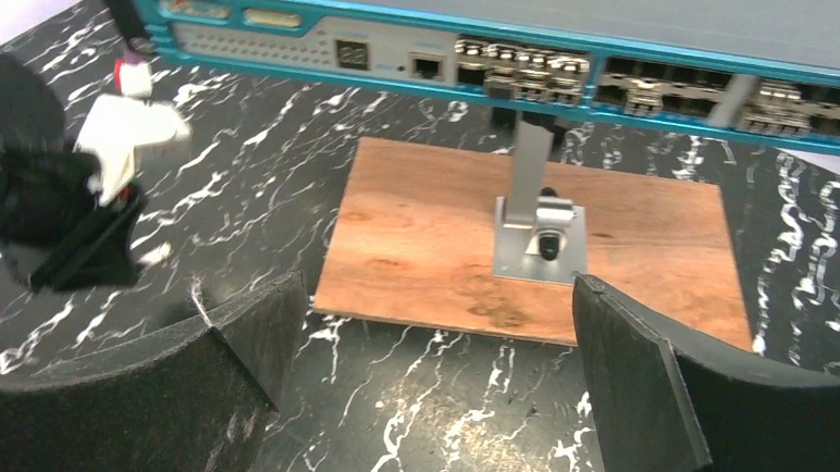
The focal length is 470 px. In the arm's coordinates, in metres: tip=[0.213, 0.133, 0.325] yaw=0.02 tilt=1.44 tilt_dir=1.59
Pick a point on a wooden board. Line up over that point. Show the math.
Wooden board: pixel (408, 276)
Going straight down, the gripper lands at: (431, 440)
Gap right in the picture ~ -0.027 m
Gap up in the picture ~ 0.151 m
Picture right, in the arm's axes = (cos(yaw), sin(yaw)) = (cos(0.02), sin(0.02)) = (1.000, 0.020)
Picture up, in the arm's axes = (-sin(yaw), cos(yaw)) = (-0.020, 1.000)
Move = gap right * picture right + gap up * picture up = -0.027 * (1.000, 0.020) + 0.151 * (-0.020, 1.000) = (-0.030, 0.150) m
Goal = tip + move = (0.213, 0.133) + (-0.030, 0.150) = (0.183, 0.283) m
Distance to move = sqrt((-0.030)**2 + 0.150**2) = 0.153 m
Lined up already (within 0.02 m)? 0.153 >= 0.02, so no
